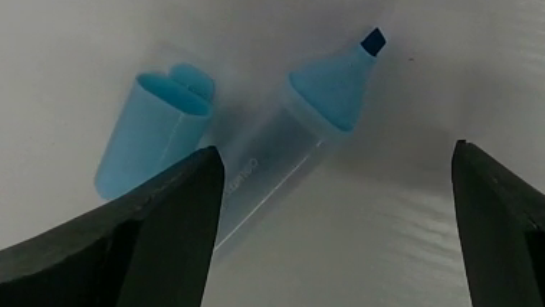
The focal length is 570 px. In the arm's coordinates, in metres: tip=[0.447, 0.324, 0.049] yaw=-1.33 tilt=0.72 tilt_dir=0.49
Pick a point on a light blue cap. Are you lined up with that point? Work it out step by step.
Light blue cap: at (167, 114)
Spot straight below the gripper: (347, 144)
Error right in the image ≈ -0.047 m
Error up in the image ≈ 0.010 m
Image right, in the arm's axes = (cos(yaw), sin(yaw)) = (cos(-1.33), sin(-1.33)) = (0.238, -0.971)
Image up, in the arm's axes = (-sin(yaw), cos(yaw)) = (0.971, 0.238)
Move = error right · image right + error up · image up = -0.047 · (0.238, -0.971) + 0.010 · (0.971, 0.238) = (-0.001, 0.048) m
New position = tip + move = (0.447, 0.324) + (-0.001, 0.048) = (0.446, 0.372) m
Length of the move = √((-0.001)² + 0.048²) = 0.048 m
Lined up (within 0.02 m)? 0.048 ≥ 0.02, so no
